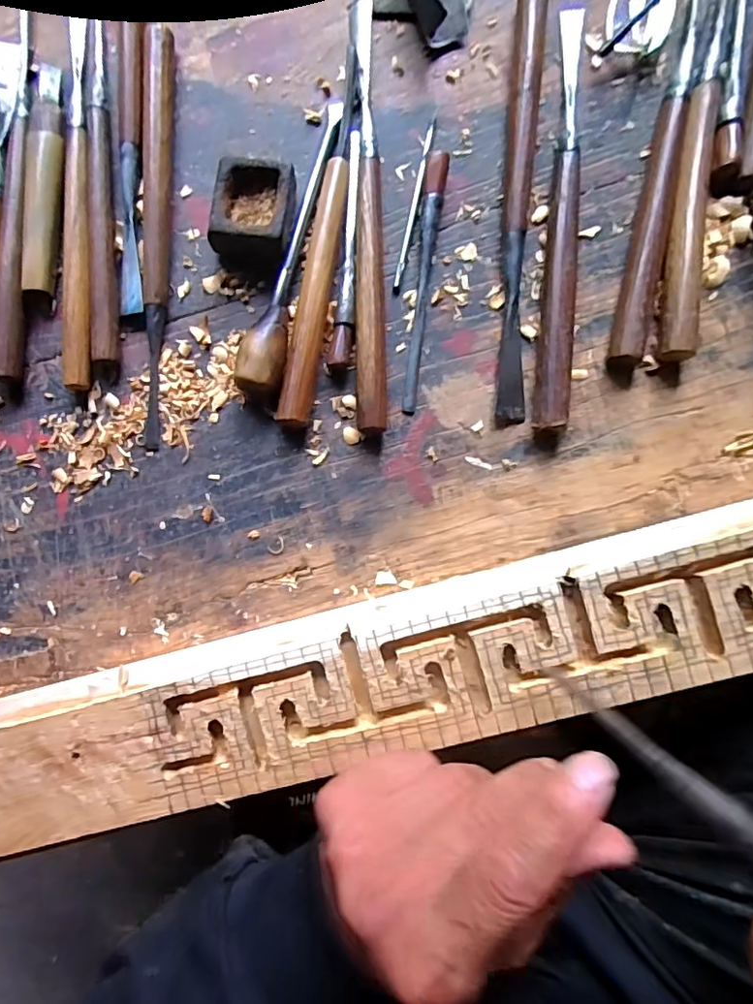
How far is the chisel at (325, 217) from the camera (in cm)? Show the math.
Endpoints: (354, 47), (282, 427)
Actual span ≈ 23.1 cm
Span in pixels = √((354 − 282)² + (427 − 47)²) = 387 px
Focal length ≈ 540 px
Depth = focal length × actual span / span in pixels = 540 × 23.1 / 387 = 32.2 cm
